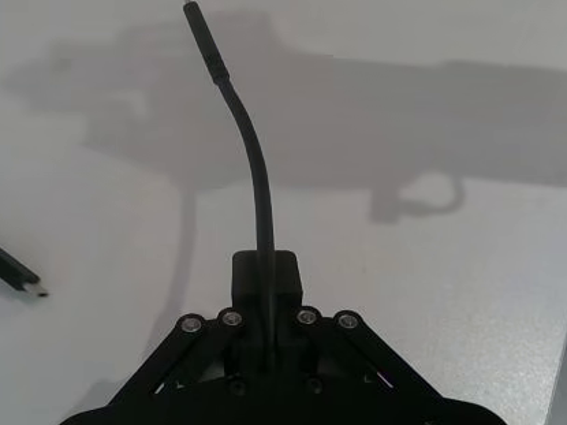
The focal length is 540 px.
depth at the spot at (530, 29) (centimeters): 30.8
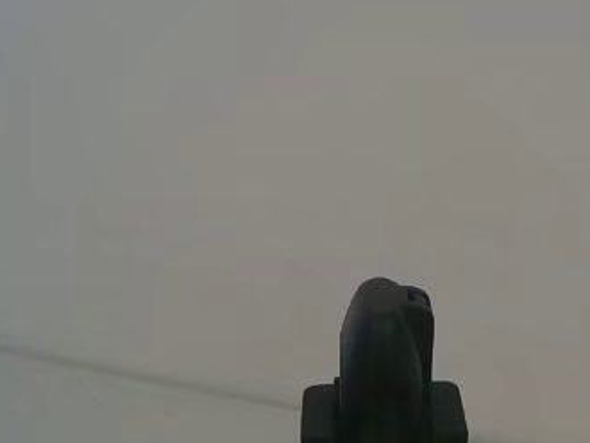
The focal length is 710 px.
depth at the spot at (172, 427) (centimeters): 53.0
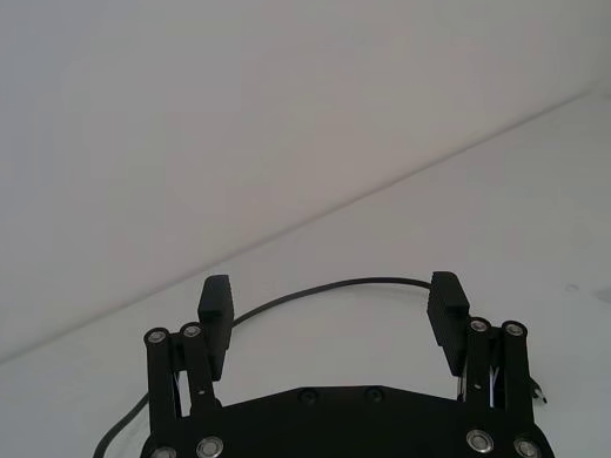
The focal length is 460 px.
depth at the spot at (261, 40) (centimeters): 43.2
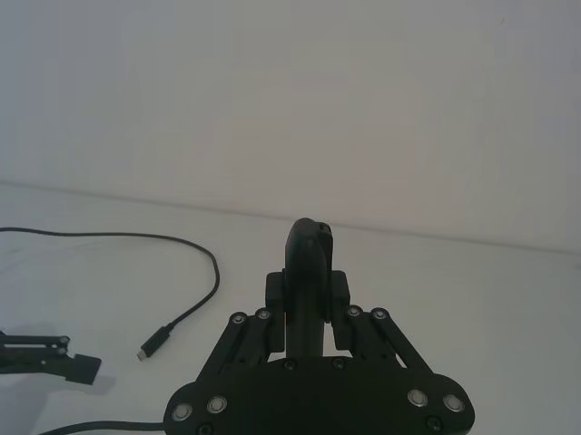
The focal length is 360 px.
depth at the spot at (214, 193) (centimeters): 59.1
